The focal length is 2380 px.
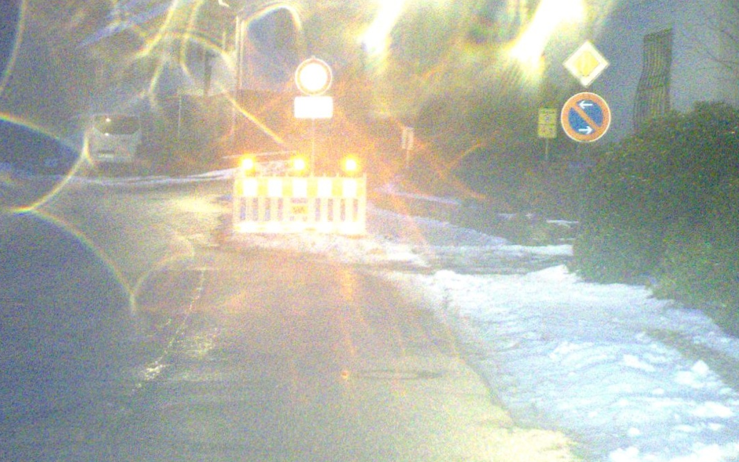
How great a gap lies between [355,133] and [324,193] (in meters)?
1.18

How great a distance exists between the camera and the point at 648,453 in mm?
12552

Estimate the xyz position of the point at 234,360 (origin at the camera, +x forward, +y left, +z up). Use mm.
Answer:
(38295, 2173, -2064)

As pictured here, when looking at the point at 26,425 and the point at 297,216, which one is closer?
the point at 26,425

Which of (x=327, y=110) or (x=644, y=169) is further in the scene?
(x=327, y=110)

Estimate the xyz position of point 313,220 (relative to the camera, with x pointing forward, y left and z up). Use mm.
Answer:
(38269, 898, 159)

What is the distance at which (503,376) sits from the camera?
17.5 m

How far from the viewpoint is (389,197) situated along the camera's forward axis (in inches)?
1510

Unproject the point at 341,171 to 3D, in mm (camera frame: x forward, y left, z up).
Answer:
(38379, 449, 955)

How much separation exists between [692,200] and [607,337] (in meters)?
5.55

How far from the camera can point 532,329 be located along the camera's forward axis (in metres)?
21.6

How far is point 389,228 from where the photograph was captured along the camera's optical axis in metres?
38.3

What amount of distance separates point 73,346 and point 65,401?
4.33 meters

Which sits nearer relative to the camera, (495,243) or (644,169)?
(644,169)

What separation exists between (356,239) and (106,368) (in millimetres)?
20722

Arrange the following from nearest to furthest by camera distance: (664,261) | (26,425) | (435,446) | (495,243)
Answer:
(435,446), (26,425), (664,261), (495,243)

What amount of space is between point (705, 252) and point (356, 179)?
1659cm

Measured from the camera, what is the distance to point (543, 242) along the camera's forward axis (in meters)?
34.4

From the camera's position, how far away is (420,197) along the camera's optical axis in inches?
1515

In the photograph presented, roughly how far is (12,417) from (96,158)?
60.1 meters

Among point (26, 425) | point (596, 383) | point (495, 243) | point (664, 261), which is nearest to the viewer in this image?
point (26, 425)

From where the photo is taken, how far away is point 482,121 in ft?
147

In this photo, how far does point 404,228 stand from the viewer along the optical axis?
38312mm
